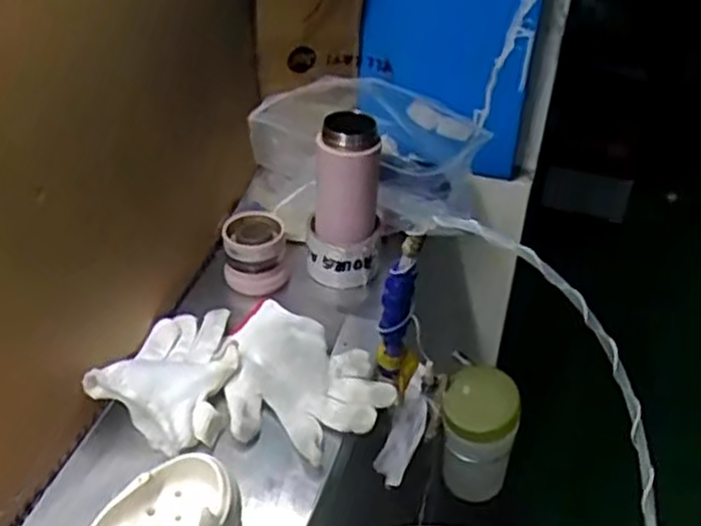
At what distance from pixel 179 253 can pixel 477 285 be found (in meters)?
0.445

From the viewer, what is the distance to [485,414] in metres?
0.723

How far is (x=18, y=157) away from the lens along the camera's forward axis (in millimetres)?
566

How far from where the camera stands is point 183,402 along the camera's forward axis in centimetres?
65.8

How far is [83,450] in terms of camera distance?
2.176 ft

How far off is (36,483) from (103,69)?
1.108 ft

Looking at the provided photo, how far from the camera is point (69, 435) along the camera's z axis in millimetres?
625

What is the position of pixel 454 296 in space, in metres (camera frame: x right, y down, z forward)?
(0.176, 0.057, 1.270)

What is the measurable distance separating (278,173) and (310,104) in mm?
134

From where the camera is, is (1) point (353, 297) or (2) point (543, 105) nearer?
(1) point (353, 297)

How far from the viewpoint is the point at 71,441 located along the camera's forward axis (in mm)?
626

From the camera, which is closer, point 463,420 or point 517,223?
point 463,420

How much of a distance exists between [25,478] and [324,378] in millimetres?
260

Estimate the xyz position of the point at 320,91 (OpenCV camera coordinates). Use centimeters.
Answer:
(-3.3, -18.8, 82.4)

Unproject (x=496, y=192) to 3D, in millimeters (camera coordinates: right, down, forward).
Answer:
(197, -95, 1011)

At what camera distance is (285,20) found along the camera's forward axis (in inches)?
33.70

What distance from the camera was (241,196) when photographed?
0.889 m

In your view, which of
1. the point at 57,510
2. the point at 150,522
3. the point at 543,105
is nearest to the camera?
the point at 150,522

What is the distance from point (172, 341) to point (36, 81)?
10.95 inches

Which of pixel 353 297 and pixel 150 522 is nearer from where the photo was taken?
pixel 150 522

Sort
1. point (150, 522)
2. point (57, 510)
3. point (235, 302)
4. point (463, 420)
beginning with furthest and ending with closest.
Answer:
point (235, 302), point (463, 420), point (57, 510), point (150, 522)

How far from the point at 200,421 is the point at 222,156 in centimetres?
33.3

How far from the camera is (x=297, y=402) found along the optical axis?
0.680m
